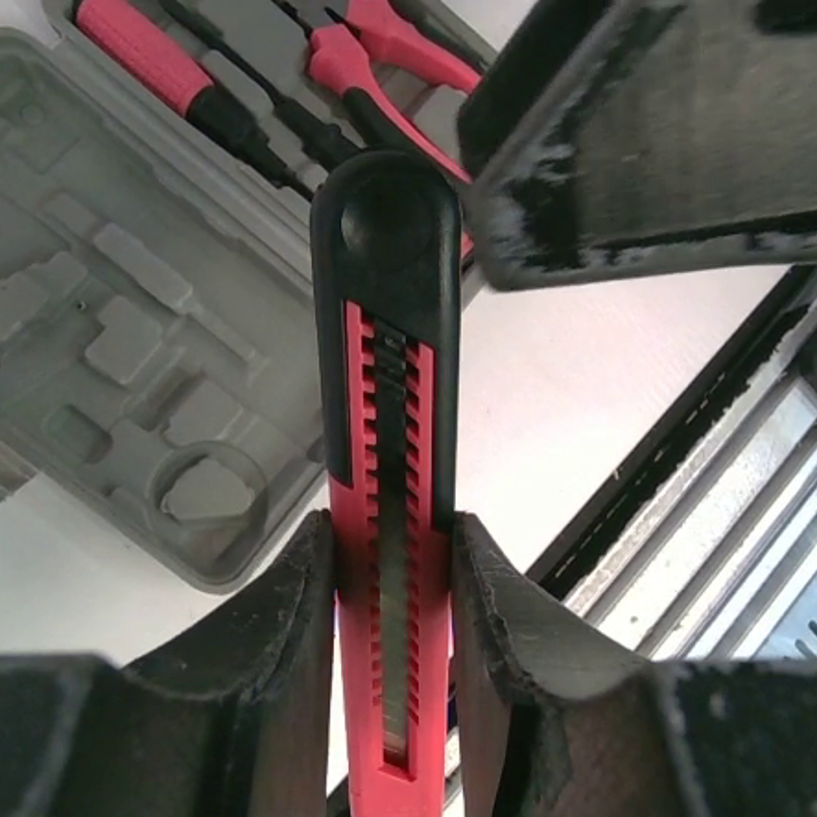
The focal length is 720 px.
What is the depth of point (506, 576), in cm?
10.7
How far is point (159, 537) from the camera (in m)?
0.27
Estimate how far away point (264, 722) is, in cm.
6.4
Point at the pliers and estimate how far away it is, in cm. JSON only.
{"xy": [353, 35], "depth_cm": 29.7}
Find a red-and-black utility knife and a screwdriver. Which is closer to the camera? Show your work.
Red-and-black utility knife: at (386, 213), depth ≈ 11.2 cm
Screwdriver: at (115, 26), depth ≈ 26.9 cm
Comparison: 11.2 < 26.9
Answer: red-and-black utility knife
